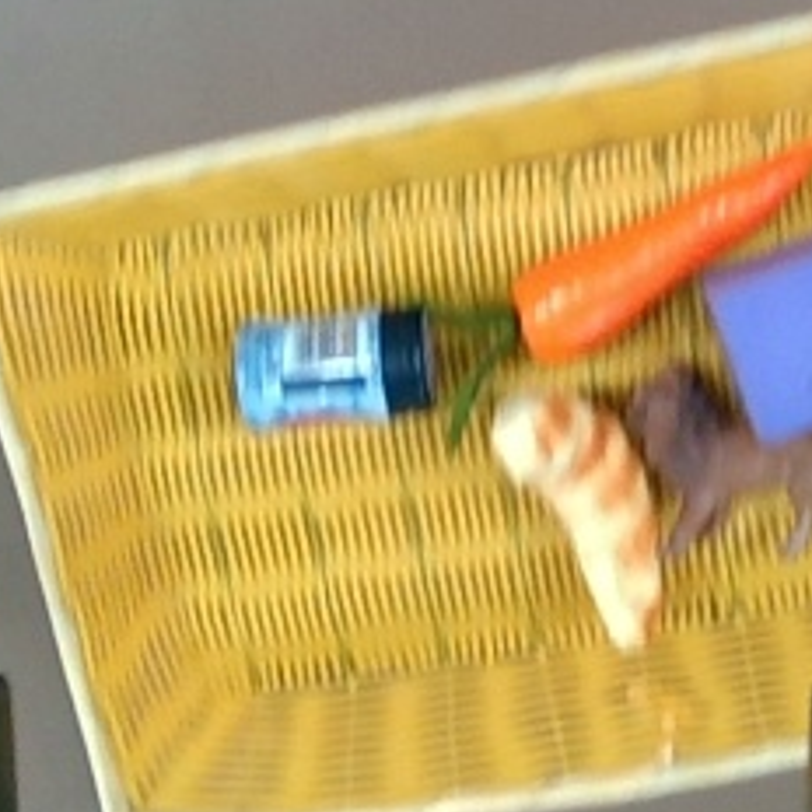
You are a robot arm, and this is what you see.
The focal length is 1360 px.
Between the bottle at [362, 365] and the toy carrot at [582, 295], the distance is 9 cm.
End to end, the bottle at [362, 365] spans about 8 cm.
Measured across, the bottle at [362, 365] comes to 4 cm.
